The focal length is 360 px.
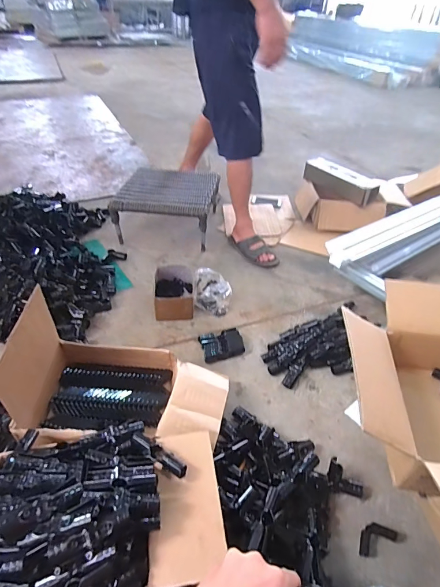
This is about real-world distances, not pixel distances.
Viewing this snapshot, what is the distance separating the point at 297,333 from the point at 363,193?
823 mm

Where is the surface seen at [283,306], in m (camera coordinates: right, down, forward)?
(0.231, 0.049, 1.318)

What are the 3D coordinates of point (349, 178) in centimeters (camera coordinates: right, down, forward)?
(59.2, -52.2, 168.4)

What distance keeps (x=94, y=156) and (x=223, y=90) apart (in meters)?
1.34

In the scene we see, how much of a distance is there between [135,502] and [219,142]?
1.29 m

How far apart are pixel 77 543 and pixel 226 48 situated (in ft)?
4.55

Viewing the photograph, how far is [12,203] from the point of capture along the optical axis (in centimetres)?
147.4

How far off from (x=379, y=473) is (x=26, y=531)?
29.70 inches

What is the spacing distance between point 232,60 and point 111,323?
965mm

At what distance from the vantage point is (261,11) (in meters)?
1.08

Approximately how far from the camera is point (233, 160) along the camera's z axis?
1398 mm

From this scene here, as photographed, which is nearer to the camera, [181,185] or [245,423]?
[245,423]

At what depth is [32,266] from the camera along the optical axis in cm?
124.9

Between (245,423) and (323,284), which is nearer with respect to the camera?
(245,423)

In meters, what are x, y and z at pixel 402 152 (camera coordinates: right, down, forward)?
(1.194, -0.919, 2.428)

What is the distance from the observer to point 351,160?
2349 millimetres

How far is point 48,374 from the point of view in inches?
36.37

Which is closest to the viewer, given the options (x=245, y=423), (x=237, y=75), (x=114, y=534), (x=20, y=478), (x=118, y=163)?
(x=114, y=534)

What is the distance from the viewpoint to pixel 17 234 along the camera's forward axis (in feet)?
4.74

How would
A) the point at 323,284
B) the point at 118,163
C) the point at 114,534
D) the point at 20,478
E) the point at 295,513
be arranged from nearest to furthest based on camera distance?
the point at 114,534
the point at 20,478
the point at 295,513
the point at 323,284
the point at 118,163

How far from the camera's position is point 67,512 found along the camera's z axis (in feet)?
1.91

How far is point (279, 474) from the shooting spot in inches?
31.58

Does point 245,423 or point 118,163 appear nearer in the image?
point 245,423
